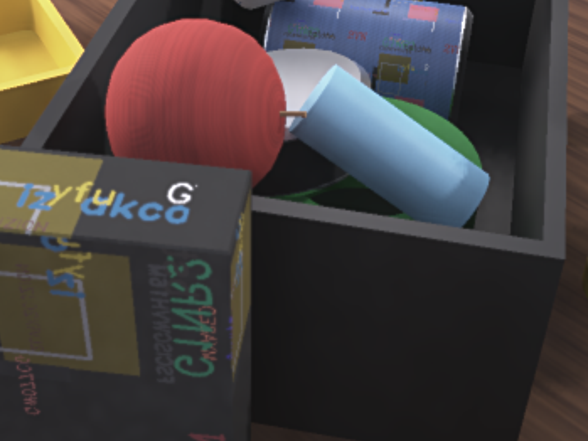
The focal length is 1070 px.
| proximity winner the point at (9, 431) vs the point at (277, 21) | The point at (9, 431). |
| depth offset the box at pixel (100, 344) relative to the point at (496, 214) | -22.0 cm. |
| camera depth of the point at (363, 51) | 55.2 cm. |
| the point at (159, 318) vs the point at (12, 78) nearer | The point at (159, 318). |
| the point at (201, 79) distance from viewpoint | 38.5 cm. |
